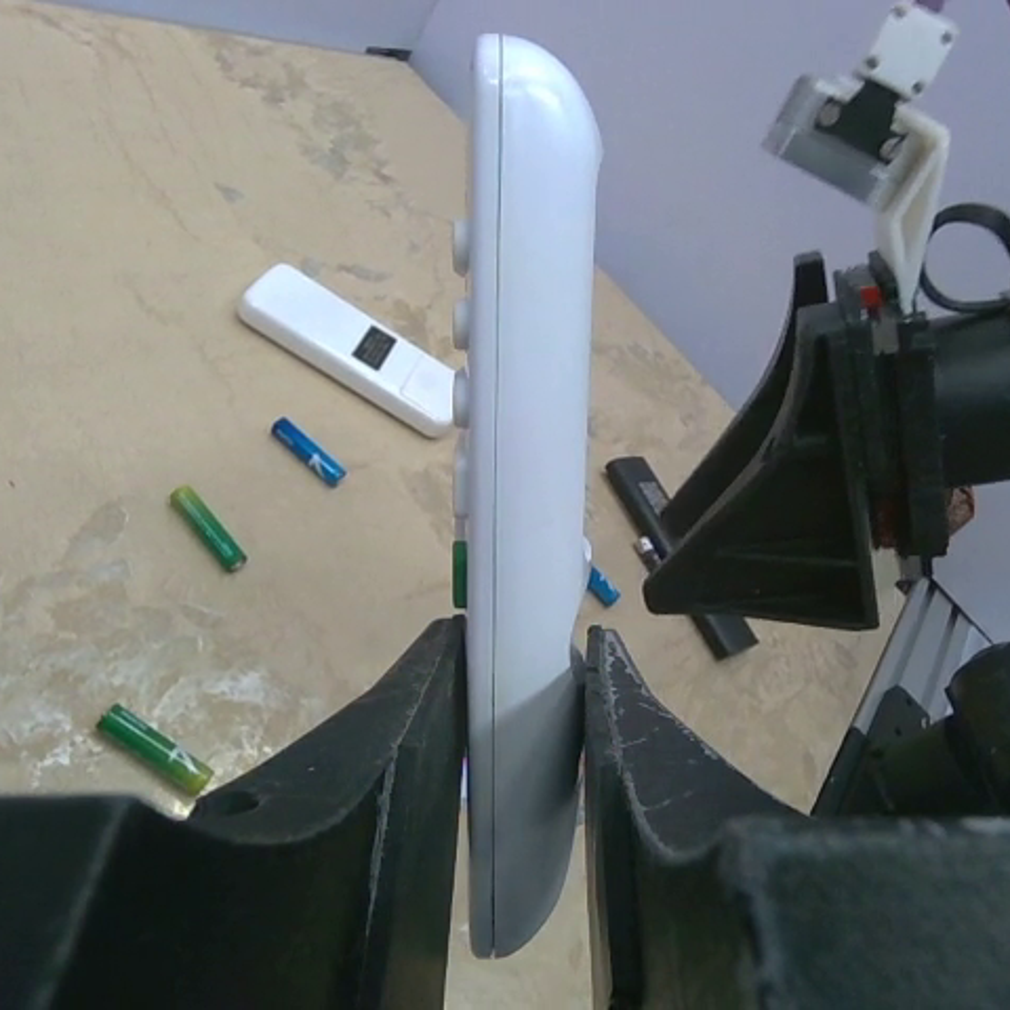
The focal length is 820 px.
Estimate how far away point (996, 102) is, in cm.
61.2
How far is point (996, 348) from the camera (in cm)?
24.4
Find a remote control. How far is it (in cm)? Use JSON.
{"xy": [527, 316], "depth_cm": 11.0}
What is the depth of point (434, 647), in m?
0.130
